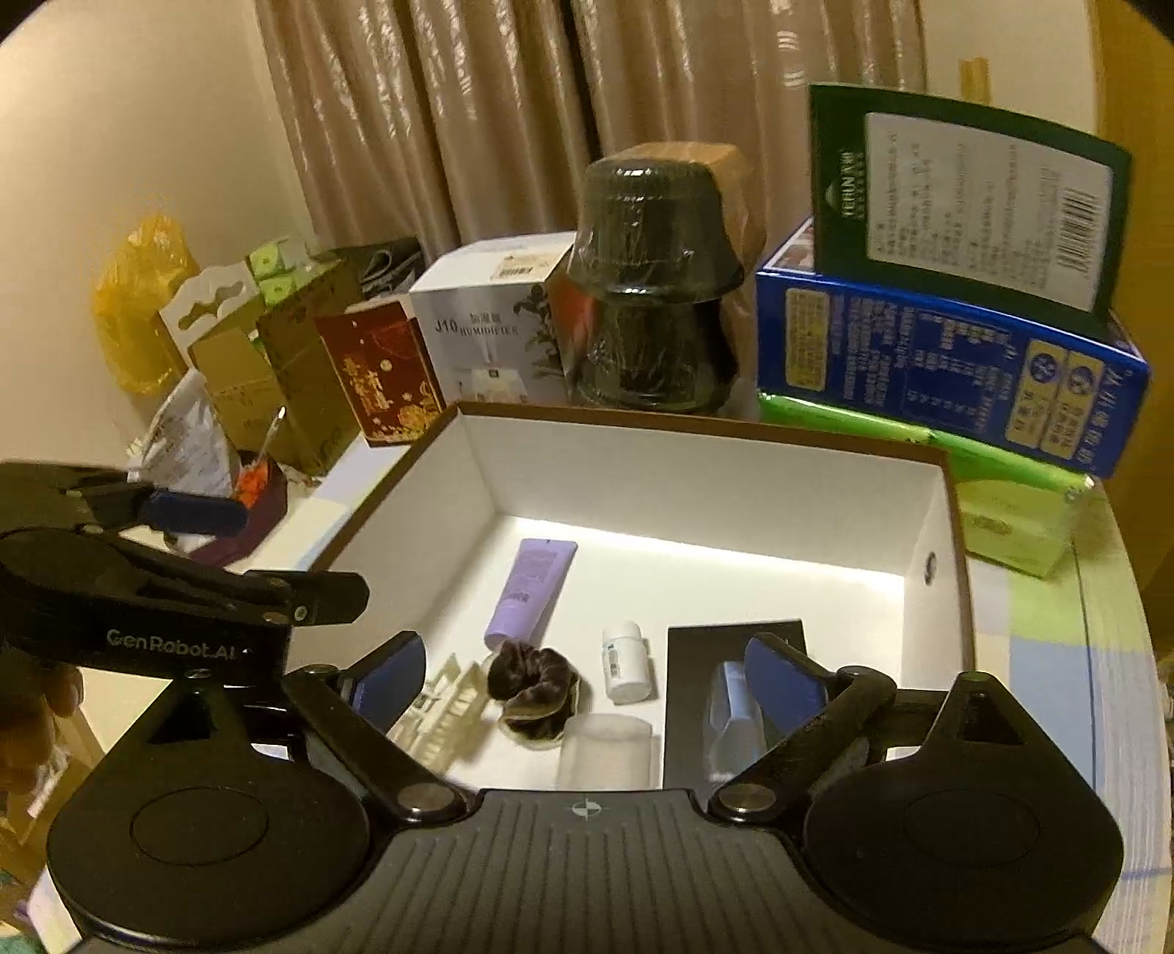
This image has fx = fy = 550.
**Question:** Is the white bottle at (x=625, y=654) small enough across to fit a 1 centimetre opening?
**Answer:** no

